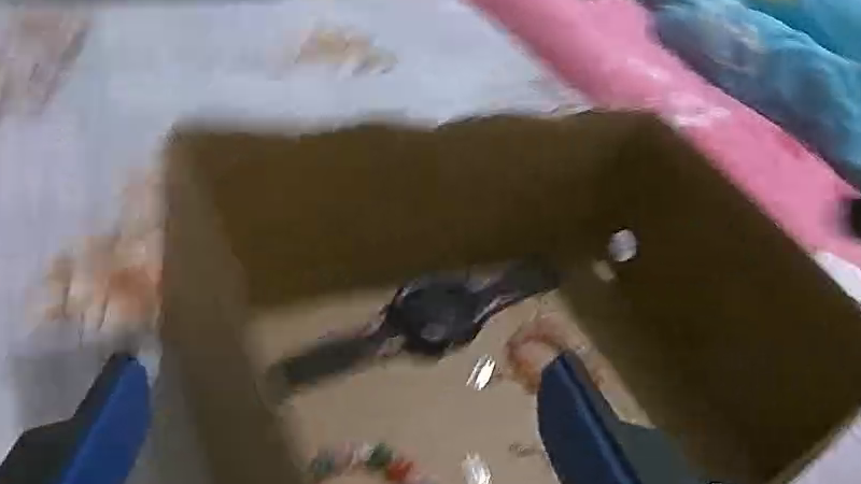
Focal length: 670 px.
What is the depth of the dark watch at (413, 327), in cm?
34.8
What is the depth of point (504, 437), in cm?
30.3
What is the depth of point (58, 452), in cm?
8.4
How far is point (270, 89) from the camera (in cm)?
52.4
